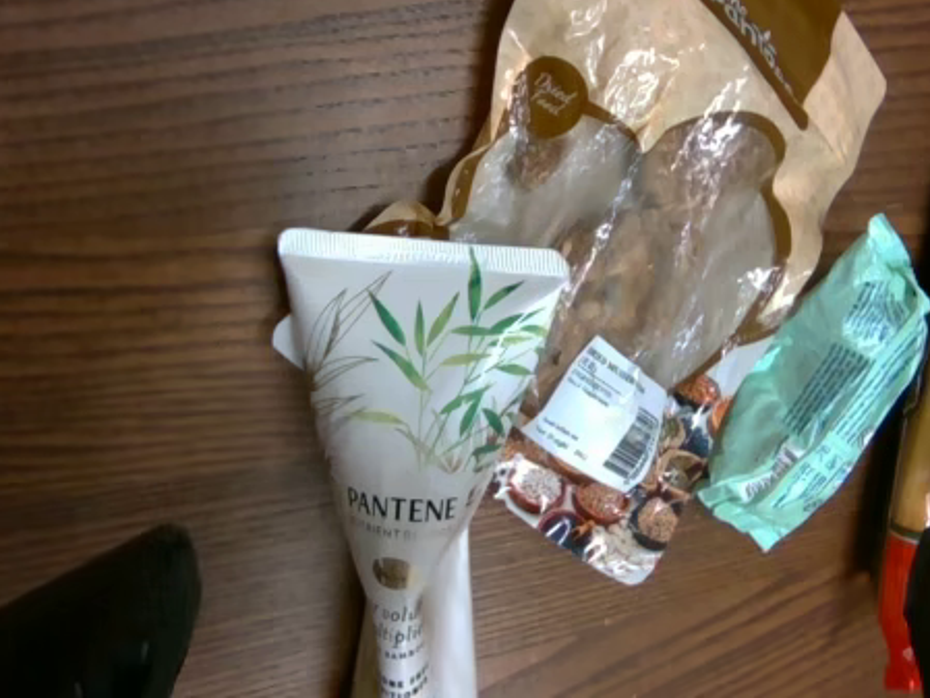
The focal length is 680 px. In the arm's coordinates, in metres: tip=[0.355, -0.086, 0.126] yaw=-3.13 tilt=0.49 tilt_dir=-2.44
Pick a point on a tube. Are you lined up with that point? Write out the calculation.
Tube: at (421, 313)
Where the gripper would land: (404, 397)
Offset right in the picture ≈ 0.005 m
Offset up in the picture ≈ 0.022 m
Picture right, in the arm's axes = (cos(yaw), sin(yaw)) = (cos(-3.13), sin(-3.13)) = (-1.000, -0.012)
Picture up, in the arm's axes = (-sin(yaw), cos(yaw)) = (0.012, -1.000)
Move = offset right · picture right + offset up · picture up = 0.005 · (-1.000, -0.012) + 0.022 · (0.012, -1.000) = (-0.005, -0.022) m
Goal = tip + move = (0.355, -0.086) + (-0.005, -0.022) = (0.350, -0.108) m
Distance to move = √((-0.005)² + (-0.022)²) = 0.023 m
Lined up (within 0.02 m)? 0.023 ≥ 0.02, so no
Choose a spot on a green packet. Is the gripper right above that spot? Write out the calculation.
Green packet: at (831, 375)
Where the gripper would land: (404, 397)
Offset right in the picture ≈ 0.162 m
Offset up in the picture ≈ -0.009 m (as if seen from straight overhead; perspective puts the point's pixel above the landing spot)
Picture right, in the arm's axes = (cos(yaw), sin(yaw)) = (cos(-3.13), sin(-3.13)) = (-1.000, -0.012)
Picture up, in the arm's axes = (-sin(yaw), cos(yaw)) = (0.012, -1.000)
Move = offset right · picture right + offset up · picture up = 0.162 · (-1.000, -0.012) + (-0.009) · (0.012, -1.000) = (-0.162, 0.007) m
Goal = tip + move = (0.355, -0.086) + (-0.162, 0.007) = (0.193, -0.079) m
Distance to move = √((-0.162)² + 0.007²) = 0.162 m
Lined up (within 0.02 m)? 0.162 ≥ 0.02, so no
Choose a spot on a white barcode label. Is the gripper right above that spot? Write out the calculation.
White barcode label: at (595, 425)
Where the gripper would land: (404, 397)
Offset right in the picture ≈ 0.065 m
Offset up in the picture ≈ -0.019 m
Picture right, in the arm's axes = (cos(yaw), sin(yaw)) = (cos(-3.13), sin(-3.13)) = (-1.000, -0.012)
Picture up, in the arm's axes = (-sin(yaw), cos(yaw)) = (0.012, -1.000)
Move = offset right · picture right + offset up · picture up = 0.065 · (-1.000, -0.012) + (-0.019) · (0.012, -1.000) = (-0.065, 0.018) m
Goal = tip + move = (0.355, -0.086) + (-0.065, 0.018) = (0.290, -0.068) m
Distance to move = √((-0.065)² + 0.018²) = 0.067 m
Lined up (within 0.02 m)? 0.067 ≥ 0.02, so no
